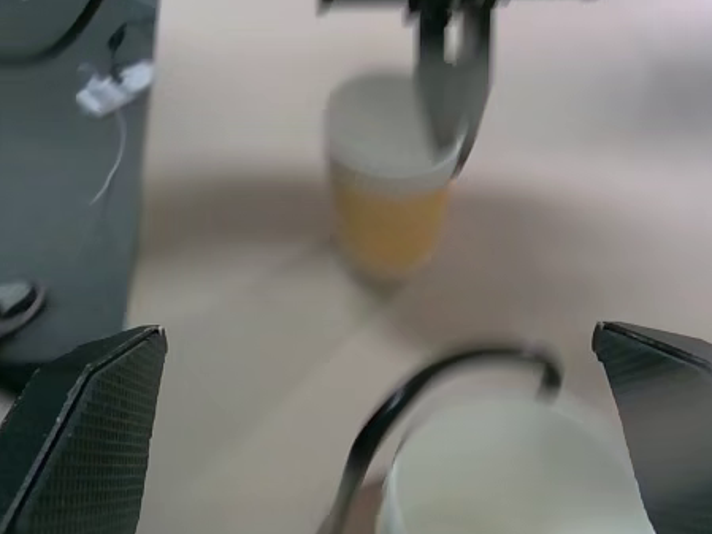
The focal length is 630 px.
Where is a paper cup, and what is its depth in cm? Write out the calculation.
Location: (390, 176)
Endpoints: (332, 183), (454, 166)
Apparent size = sqrt((454 - 332)^2 + (183 - 166)^2) = 123 px
Actual size ≈ 5.7 cm
Distance = focal length * actual size / apparent size = 630 * 5.7 / 123 = 29.2 cm
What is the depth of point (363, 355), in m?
0.315
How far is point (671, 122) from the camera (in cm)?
45.3
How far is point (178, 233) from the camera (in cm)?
35.9
